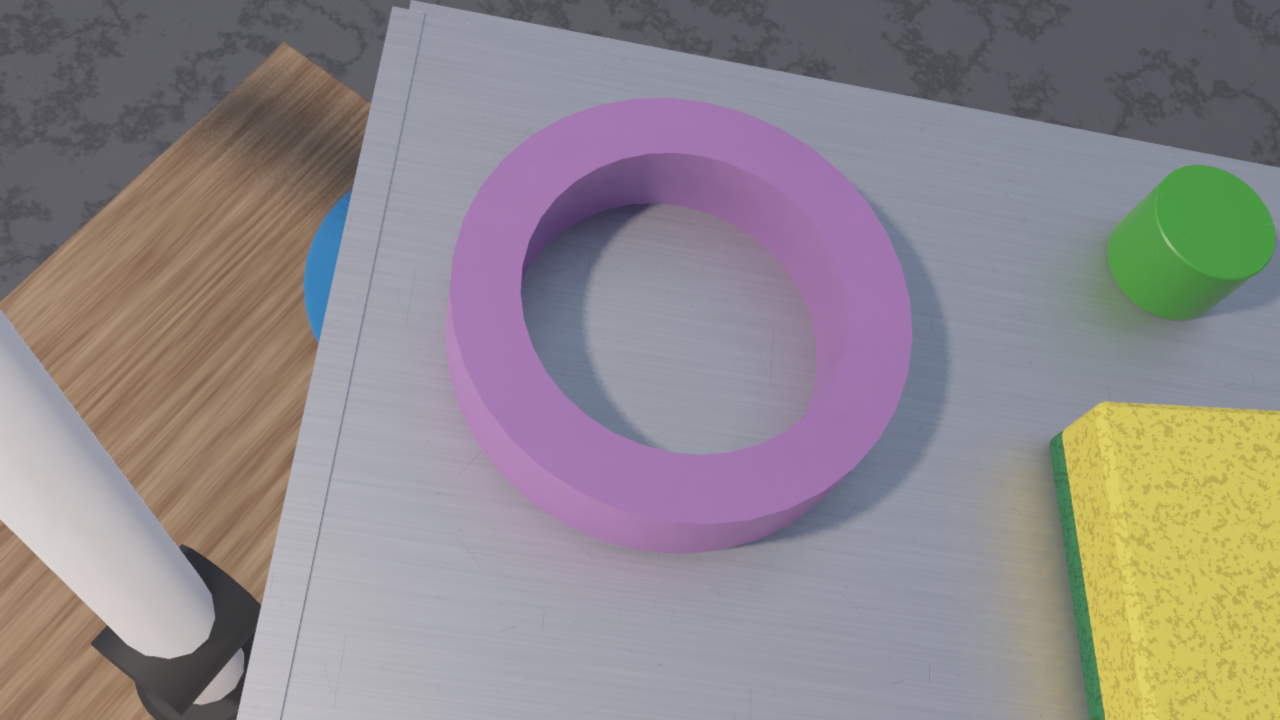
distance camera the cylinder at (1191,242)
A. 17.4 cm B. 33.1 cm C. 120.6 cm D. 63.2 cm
B

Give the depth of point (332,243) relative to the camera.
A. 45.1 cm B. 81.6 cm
B

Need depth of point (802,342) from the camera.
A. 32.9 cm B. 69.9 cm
A

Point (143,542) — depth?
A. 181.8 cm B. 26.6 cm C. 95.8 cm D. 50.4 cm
D

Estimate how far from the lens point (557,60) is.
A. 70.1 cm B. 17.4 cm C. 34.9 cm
C

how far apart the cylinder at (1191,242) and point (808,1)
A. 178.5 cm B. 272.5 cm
A

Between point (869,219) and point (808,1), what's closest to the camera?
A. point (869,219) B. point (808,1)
A

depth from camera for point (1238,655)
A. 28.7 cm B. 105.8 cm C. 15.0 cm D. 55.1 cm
A

